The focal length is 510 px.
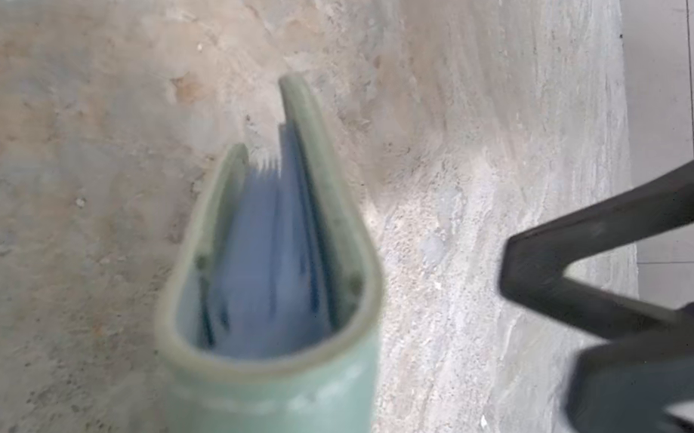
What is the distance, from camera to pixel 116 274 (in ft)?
0.366

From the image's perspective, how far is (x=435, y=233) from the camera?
0.767ft

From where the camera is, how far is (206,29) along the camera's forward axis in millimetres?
139

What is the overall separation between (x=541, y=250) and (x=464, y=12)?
0.175 metres

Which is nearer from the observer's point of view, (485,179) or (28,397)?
(28,397)

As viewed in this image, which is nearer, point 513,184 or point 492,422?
point 492,422

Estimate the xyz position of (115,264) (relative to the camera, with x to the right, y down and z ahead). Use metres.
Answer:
(-0.054, 0.011, 0.111)

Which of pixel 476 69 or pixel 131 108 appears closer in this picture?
pixel 131 108

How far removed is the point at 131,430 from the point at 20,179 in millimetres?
58

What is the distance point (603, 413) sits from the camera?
9.4 cm

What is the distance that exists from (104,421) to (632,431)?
10.6 cm

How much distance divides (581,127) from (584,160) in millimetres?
24

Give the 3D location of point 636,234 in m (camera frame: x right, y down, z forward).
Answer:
(0.066, 0.005, 0.127)

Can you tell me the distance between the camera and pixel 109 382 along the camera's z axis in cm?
10.7

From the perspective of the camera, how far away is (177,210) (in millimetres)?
126

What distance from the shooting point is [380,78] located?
0.677 feet

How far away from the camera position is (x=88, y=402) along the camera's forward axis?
0.339 feet
